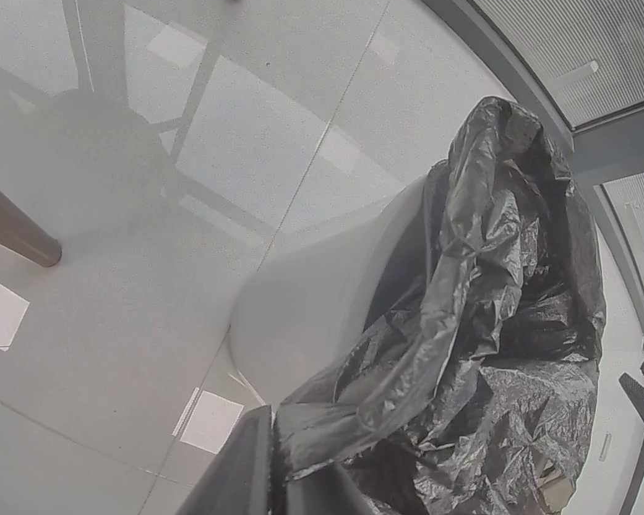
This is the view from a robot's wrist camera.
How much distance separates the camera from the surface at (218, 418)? approximately 30 cm
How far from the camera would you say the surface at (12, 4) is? approximately 21 cm
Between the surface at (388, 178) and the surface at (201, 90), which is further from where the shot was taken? the surface at (388, 178)
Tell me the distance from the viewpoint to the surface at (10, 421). approximately 19 cm
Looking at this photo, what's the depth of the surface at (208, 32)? approximately 34 cm
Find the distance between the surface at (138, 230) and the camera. approximately 28 cm
